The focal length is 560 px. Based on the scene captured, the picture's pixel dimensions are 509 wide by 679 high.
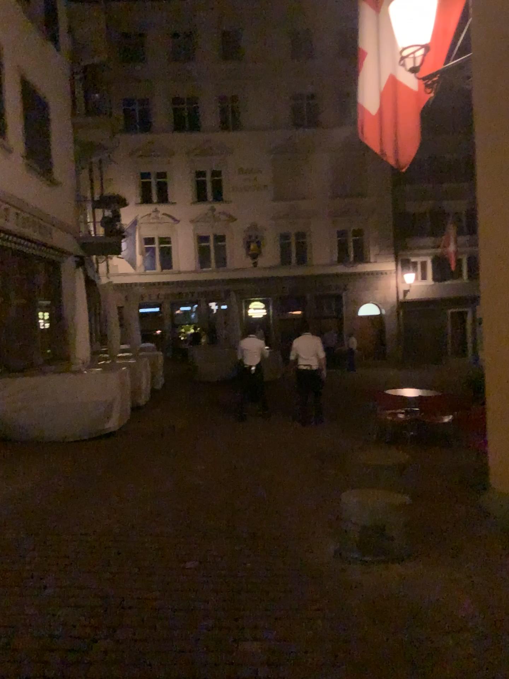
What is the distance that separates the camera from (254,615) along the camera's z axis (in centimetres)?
310

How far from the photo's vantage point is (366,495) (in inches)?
160

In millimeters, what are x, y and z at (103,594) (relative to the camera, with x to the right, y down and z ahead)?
(-882, 1540, 3309)

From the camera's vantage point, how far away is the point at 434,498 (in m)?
4.76

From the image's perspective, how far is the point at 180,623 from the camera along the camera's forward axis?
3.02 meters

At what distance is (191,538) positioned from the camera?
419 centimetres

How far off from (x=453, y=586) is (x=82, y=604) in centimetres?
216

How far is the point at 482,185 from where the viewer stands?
439 centimetres

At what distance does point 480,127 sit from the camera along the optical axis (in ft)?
14.2

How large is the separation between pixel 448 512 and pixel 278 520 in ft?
4.44

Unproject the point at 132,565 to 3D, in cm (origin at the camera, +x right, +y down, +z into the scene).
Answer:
(-80, 153, 371)

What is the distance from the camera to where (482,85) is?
4.23 m

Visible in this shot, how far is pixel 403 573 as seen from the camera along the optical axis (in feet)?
11.5

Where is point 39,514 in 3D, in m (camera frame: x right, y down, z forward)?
(-1.78, 1.52, 4.68)
